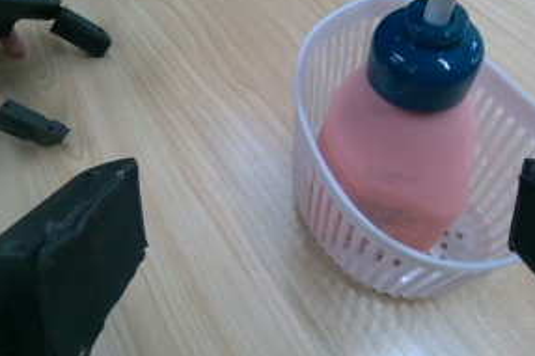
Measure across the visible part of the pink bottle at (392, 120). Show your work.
True size ≈ 5.7 cm
Opposite edges: (328, 112), (474, 131)
Size in pixels = √((474 - 328)² + (131 - 112)²) = 147 px
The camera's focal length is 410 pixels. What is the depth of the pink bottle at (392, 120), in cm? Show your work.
Distance = focal length × true size / size in pixels = 410 × 5.7 / 147 = 15.9 cm
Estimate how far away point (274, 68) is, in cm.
31.1
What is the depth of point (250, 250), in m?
0.232
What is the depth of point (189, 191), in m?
0.254
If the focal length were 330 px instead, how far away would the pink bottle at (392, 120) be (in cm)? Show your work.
Distance = focal length × true size / size in pixels = 330 × 5.7 / 147 = 12.8 cm
